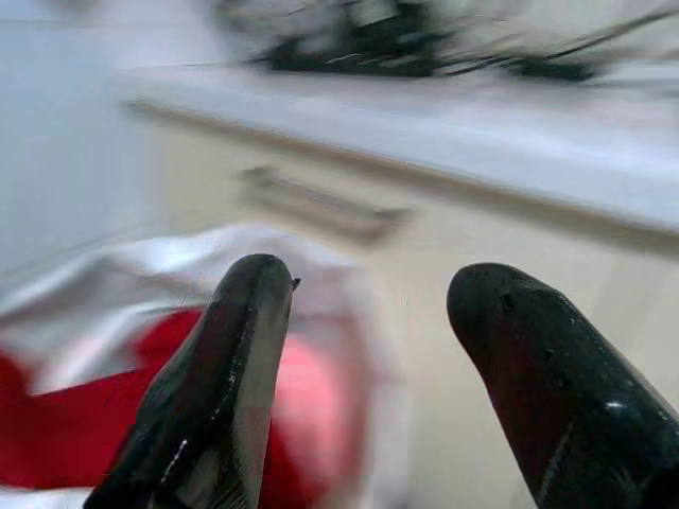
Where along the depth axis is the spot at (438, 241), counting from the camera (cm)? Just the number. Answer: 39.3
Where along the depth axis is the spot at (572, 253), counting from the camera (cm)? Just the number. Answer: 32.3
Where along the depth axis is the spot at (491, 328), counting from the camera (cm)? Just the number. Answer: 8.4
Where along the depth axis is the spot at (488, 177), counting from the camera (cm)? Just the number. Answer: 33.8
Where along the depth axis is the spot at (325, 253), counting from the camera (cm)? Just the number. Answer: 47.2
